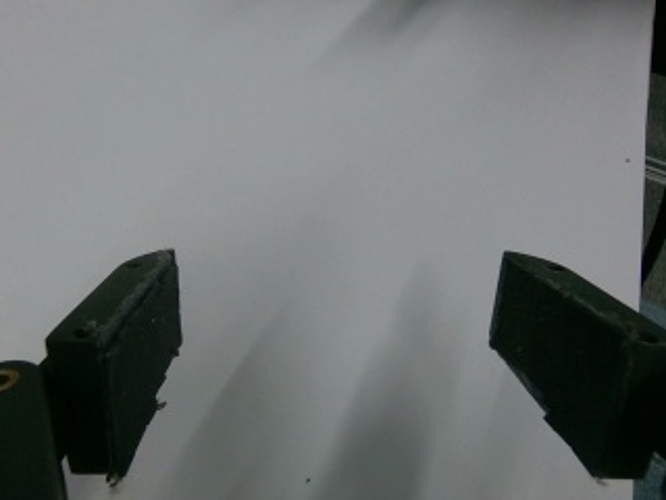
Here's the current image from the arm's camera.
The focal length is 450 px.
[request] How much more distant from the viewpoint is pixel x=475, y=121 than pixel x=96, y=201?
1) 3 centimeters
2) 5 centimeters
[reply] 2
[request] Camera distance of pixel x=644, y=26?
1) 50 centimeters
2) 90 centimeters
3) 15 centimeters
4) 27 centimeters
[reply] 4
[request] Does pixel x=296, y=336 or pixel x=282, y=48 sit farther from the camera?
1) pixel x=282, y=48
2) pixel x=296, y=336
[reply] 1
